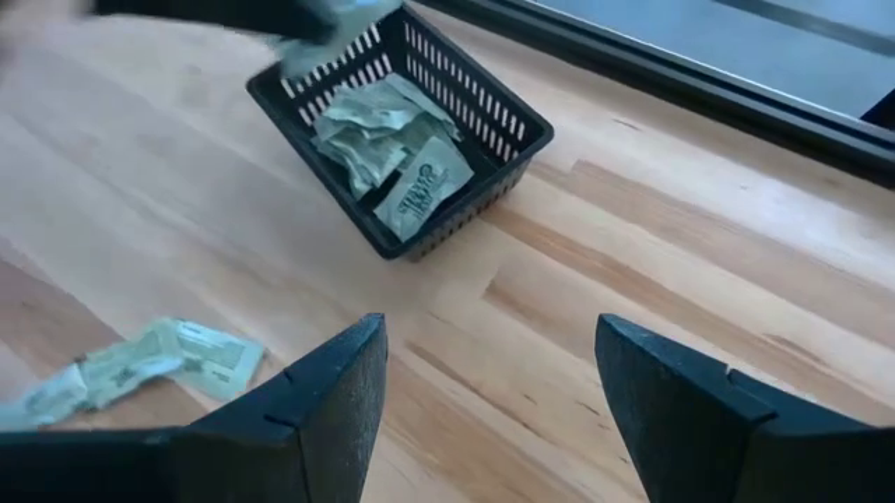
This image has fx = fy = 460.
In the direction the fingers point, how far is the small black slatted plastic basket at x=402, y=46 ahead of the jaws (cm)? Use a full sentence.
The forward distance from the fingertips along the approach axis to the small black slatted plastic basket is 24.7 cm.

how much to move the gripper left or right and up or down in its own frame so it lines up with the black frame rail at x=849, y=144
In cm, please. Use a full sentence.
It's 21.9 cm right and 2.2 cm up in the gripper's frame.

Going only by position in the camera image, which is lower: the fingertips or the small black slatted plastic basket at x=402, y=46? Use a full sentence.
The fingertips are lower in the camera image.

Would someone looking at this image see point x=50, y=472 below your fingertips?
Yes.

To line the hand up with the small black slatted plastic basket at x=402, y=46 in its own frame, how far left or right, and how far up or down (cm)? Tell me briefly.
It's 4.8 cm left and 7.8 cm up.

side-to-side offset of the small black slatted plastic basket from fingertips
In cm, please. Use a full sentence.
Relative to the jaws, the side-to-side position of the small black slatted plastic basket is 4.8 cm left.

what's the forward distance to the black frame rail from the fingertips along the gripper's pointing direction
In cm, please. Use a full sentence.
To be level with the black frame rail, the gripper must still advance 17.3 cm.

